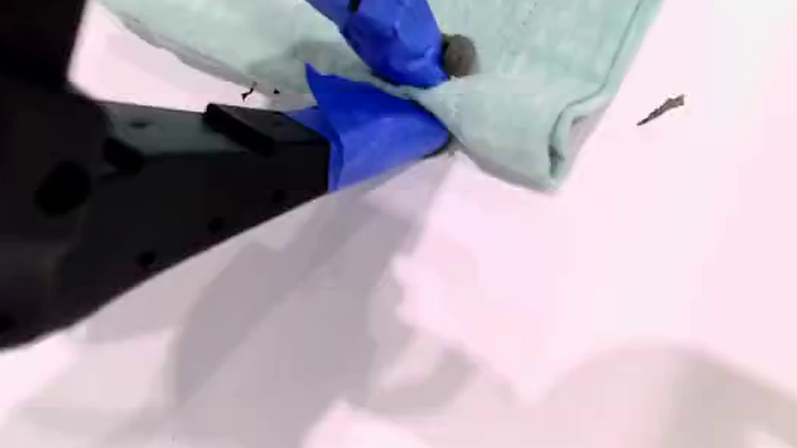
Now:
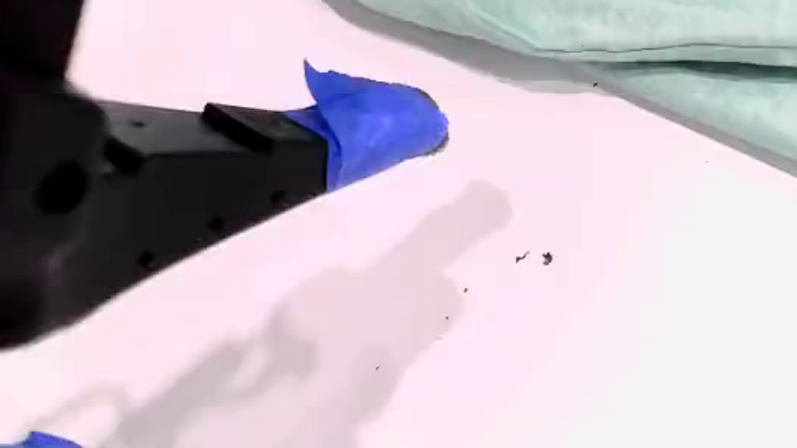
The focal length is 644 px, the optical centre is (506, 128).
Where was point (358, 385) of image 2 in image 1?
[140, 327]
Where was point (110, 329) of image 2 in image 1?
out of view
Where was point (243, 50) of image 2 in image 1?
out of view
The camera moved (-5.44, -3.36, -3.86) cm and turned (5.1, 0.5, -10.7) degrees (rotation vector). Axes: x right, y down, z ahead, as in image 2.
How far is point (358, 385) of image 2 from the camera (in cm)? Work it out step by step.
Same point in image 1: (140, 327)
Lens distortion: too large to triangulate
Depth by eye ~ 19.0 cm
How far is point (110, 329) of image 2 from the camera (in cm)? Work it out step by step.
Same point in image 1: out of view, so can't triangulate
Depth by eye ~ 21.2 cm
